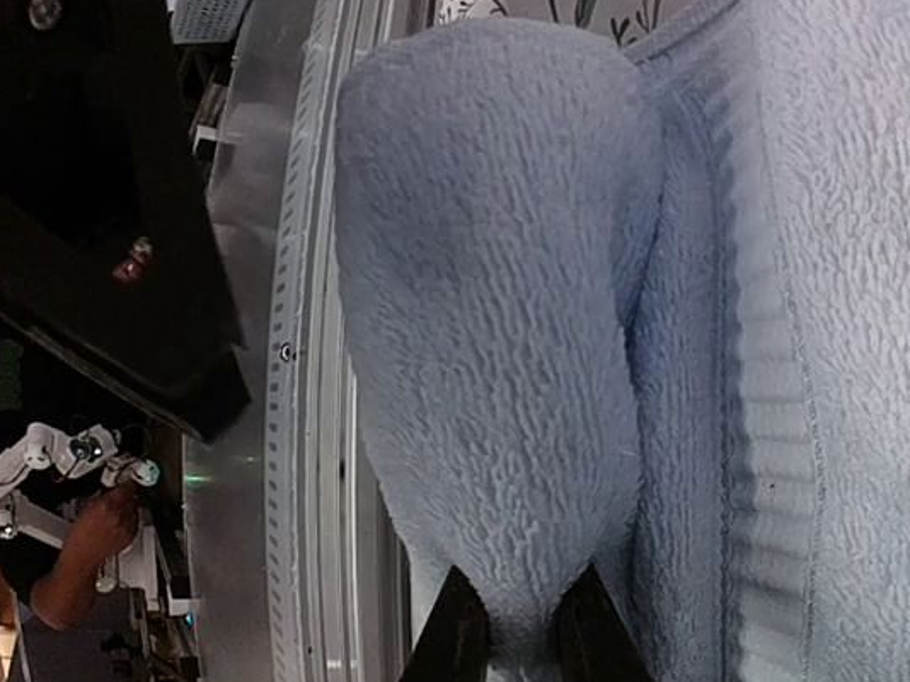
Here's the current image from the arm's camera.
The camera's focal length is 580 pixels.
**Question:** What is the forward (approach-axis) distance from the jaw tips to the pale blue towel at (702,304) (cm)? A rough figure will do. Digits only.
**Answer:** 2

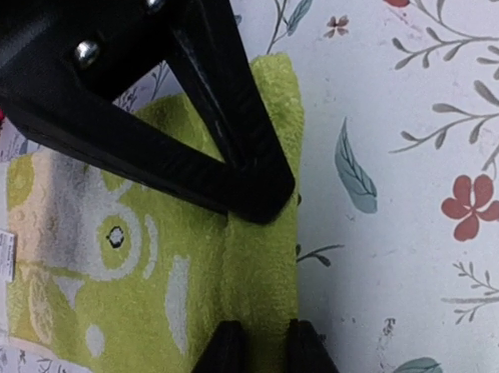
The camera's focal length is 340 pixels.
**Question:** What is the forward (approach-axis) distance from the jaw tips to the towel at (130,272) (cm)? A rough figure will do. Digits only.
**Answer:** 3

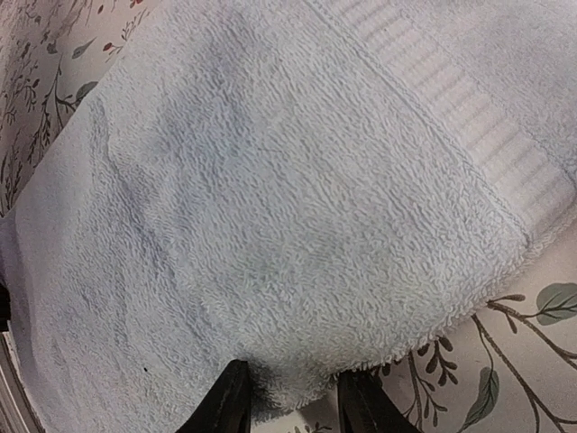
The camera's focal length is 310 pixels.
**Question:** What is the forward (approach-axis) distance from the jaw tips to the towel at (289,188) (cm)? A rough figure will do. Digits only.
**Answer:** 2

